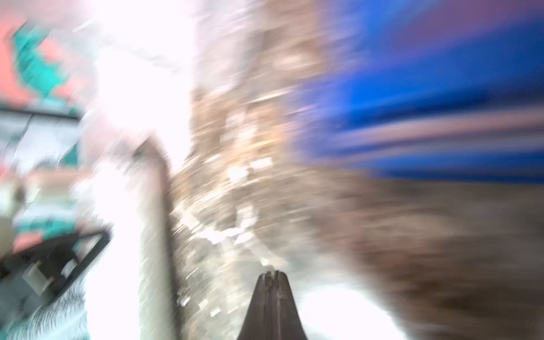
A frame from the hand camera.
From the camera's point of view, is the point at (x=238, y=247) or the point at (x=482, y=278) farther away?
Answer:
the point at (x=238, y=247)
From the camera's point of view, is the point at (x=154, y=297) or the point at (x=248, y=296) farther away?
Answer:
the point at (x=154, y=297)
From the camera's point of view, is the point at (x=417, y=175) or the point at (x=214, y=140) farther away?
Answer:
the point at (x=214, y=140)
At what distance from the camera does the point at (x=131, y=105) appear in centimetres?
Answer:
about 32 cm
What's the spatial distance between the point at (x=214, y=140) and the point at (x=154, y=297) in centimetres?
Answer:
about 22 cm
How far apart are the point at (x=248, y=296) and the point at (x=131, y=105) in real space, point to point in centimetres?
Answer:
about 33 cm
